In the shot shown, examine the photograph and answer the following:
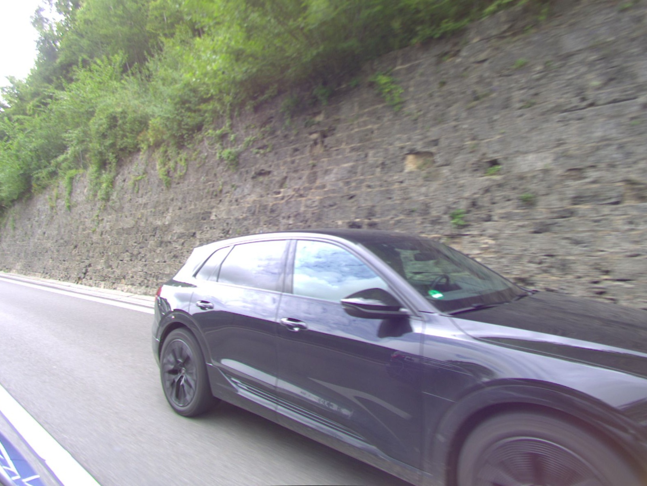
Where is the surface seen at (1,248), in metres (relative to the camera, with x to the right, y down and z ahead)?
(-22.39, 0.37, 27.83)

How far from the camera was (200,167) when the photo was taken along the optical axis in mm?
11414

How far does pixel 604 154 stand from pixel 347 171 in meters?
4.02

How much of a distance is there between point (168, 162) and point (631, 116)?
12.1m

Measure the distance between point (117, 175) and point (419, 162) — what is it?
43.8 ft

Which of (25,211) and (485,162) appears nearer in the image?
(485,162)

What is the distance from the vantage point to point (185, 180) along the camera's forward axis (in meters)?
11.8

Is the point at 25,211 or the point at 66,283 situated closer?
the point at 66,283

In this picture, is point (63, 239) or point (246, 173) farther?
point (63, 239)

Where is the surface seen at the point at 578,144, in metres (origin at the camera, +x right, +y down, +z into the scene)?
(3.26, -1.22, 5.19)

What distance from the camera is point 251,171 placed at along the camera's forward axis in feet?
31.8

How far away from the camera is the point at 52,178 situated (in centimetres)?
2352

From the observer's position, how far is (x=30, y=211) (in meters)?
24.6

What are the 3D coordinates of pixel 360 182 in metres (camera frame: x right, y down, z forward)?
(0.67, -1.06, 7.35)

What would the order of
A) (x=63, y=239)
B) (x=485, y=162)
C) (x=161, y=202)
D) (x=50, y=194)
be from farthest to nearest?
(x=50, y=194) > (x=63, y=239) > (x=161, y=202) > (x=485, y=162)

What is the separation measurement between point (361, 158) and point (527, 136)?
2.80 metres

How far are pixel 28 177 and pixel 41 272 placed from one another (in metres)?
8.74

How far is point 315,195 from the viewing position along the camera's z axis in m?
8.12

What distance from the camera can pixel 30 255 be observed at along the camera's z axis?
2209 centimetres

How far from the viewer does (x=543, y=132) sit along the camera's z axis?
18.0ft

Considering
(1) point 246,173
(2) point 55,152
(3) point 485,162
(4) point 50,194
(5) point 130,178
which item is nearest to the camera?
(3) point 485,162

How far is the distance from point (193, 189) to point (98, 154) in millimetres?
7859

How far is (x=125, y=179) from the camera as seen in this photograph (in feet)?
49.3
